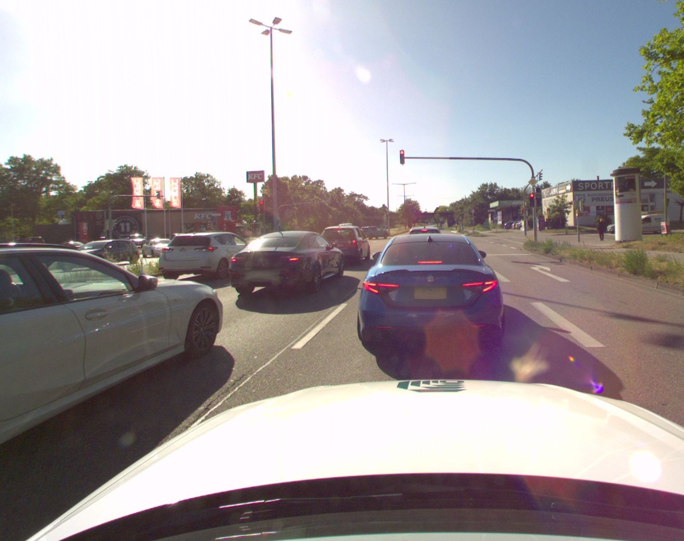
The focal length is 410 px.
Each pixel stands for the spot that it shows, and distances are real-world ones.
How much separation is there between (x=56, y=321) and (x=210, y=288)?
2175 mm

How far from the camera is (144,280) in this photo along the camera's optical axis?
4689 millimetres

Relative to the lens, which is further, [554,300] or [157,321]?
[554,300]

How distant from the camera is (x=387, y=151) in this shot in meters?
60.0

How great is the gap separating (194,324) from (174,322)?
0.38 metres

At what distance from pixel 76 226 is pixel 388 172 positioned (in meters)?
48.2

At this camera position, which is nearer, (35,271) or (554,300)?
(35,271)

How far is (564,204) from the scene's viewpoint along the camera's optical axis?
4816 centimetres

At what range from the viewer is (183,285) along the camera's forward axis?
525 centimetres

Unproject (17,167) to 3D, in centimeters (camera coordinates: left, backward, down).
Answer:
(5702, -8688, -1913)

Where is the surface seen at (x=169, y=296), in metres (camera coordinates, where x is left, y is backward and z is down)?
(1.73, -4.87, 0.23)

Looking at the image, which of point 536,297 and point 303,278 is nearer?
point 536,297

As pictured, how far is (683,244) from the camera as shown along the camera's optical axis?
14.3m

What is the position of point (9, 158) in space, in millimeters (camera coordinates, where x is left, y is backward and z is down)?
(60799, -90313, -21627)

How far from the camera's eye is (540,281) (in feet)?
34.1

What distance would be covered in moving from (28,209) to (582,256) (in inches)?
3825

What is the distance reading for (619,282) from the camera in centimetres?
949

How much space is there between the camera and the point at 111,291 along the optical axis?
4340 mm

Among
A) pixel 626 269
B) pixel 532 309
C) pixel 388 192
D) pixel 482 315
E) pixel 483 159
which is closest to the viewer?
pixel 482 315

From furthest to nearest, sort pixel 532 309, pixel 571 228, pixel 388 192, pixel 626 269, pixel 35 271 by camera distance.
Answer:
1. pixel 388 192
2. pixel 571 228
3. pixel 626 269
4. pixel 532 309
5. pixel 35 271

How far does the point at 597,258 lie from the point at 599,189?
148ft

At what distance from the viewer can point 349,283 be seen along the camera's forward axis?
36.7 ft

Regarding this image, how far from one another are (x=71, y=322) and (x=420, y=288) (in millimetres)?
3031
